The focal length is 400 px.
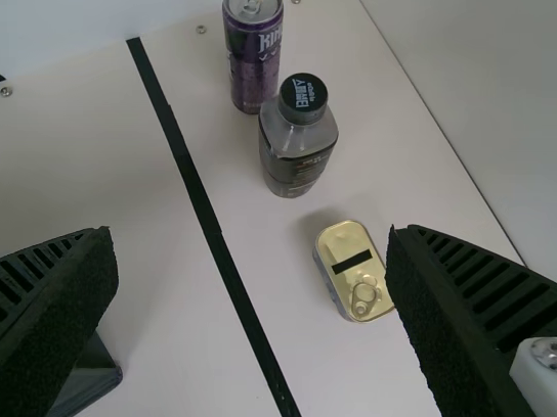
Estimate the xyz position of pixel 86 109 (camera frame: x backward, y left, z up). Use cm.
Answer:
(-49.3, 23.6, 12.1)

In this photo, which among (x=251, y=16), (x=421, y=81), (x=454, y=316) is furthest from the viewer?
(x=421, y=81)

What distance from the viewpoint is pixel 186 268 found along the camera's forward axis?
43.7cm

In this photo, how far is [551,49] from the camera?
13.08 inches

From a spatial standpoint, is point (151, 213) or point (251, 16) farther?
point (151, 213)

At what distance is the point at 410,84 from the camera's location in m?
0.525

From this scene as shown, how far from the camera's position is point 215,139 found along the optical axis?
1.601ft

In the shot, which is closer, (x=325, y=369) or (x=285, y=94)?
(x=285, y=94)

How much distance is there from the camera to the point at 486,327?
0.075m

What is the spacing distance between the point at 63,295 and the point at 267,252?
0.363 m

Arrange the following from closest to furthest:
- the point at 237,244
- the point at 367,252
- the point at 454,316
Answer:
the point at 454,316
the point at 367,252
the point at 237,244

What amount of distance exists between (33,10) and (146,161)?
7.94 inches

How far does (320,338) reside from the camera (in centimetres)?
42.0

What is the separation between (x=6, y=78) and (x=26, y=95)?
36 mm

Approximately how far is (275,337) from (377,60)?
1.235ft

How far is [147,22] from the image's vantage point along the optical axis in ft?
1.702

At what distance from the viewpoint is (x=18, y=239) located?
44.0 cm

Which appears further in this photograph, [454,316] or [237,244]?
[237,244]

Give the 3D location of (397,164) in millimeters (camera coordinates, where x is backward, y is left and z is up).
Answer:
(-488, -145, 54)

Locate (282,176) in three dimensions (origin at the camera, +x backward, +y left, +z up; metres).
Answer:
(-0.404, -0.004, 0.032)

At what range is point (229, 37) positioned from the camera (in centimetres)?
38.4

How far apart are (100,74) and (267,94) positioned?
0.724 ft

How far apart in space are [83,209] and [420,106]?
1.403ft
